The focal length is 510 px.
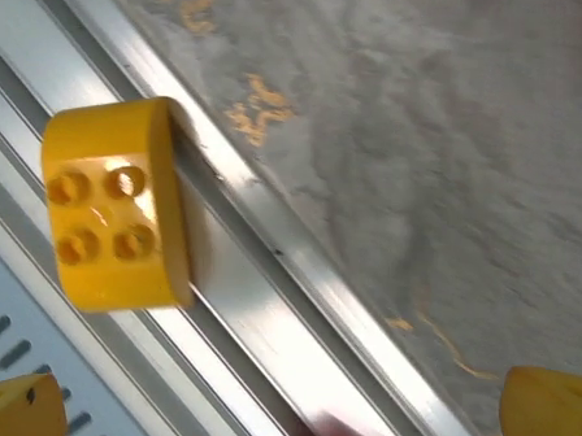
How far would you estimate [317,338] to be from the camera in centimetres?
15.5

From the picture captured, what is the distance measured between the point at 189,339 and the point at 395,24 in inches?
4.41

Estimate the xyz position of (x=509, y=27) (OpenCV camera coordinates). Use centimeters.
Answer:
(5.5, -4.8, 12.7)

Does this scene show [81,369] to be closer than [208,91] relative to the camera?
No

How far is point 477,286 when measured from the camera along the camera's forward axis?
14.2 cm

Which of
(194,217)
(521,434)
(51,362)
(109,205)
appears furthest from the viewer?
(51,362)

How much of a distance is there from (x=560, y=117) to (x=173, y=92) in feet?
0.345

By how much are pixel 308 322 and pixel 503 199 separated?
6.6 centimetres

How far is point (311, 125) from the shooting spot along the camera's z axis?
14.1 centimetres

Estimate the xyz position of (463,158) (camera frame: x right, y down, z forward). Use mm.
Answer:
(46, -16, 136)

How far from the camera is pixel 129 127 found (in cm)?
13.5

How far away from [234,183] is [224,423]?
0.259ft

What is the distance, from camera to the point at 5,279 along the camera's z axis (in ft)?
0.560

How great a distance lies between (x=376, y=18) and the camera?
5.22 inches

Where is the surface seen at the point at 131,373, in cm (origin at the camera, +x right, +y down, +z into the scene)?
(-5.3, 5.2, 16.9)

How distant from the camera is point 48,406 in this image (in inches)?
3.48

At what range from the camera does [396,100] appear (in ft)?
0.446

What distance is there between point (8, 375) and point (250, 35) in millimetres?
146

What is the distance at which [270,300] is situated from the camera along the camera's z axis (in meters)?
0.155

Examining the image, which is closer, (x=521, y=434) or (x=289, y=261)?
(x=521, y=434)

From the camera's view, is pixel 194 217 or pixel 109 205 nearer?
pixel 109 205

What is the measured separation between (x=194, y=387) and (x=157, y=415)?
0.018 metres

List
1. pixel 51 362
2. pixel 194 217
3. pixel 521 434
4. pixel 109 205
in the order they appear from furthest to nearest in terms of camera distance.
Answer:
pixel 51 362 > pixel 194 217 > pixel 109 205 > pixel 521 434
